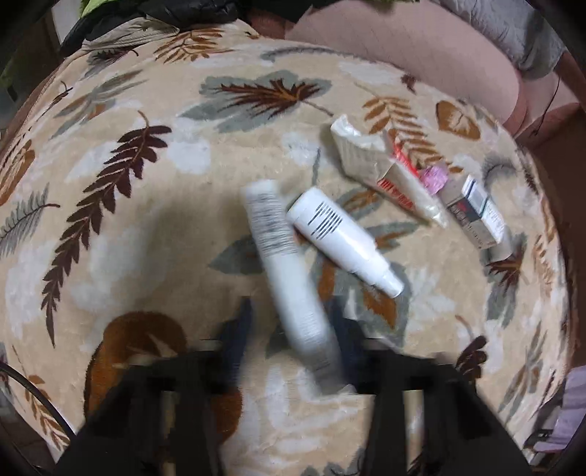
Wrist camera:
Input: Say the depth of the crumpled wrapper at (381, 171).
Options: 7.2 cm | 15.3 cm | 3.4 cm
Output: 15.3 cm
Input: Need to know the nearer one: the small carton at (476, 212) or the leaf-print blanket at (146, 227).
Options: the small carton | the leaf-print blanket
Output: the leaf-print blanket
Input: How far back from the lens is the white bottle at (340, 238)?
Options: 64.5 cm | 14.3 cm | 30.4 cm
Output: 14.3 cm
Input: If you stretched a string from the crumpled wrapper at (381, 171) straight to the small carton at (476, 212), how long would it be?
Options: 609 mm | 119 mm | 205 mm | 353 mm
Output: 119 mm
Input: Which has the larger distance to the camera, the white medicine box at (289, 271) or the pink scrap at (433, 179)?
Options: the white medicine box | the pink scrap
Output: the pink scrap
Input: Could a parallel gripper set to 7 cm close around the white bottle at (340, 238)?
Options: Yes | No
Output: Yes
